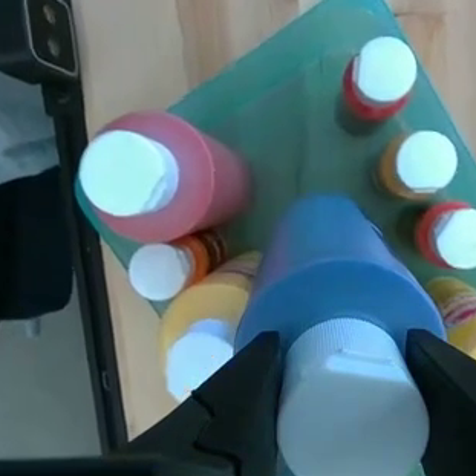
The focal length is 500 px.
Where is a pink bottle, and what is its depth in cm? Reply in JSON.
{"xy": [164, 178], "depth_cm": 16.3}
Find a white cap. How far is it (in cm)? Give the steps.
Position in the image: (351, 404)
Endpoints: (280, 407), (424, 407)
Apparent span = 424 - 280 = 144 px
Real span ≈ 2.6 cm
Distance = focal length * real span / apparent span = 500 * 2.6 / 144 = 9.0 cm
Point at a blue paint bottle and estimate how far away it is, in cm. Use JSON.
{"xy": [342, 299], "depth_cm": 10.9}
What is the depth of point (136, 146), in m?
0.158
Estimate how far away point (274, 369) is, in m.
0.088
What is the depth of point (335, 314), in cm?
10.9
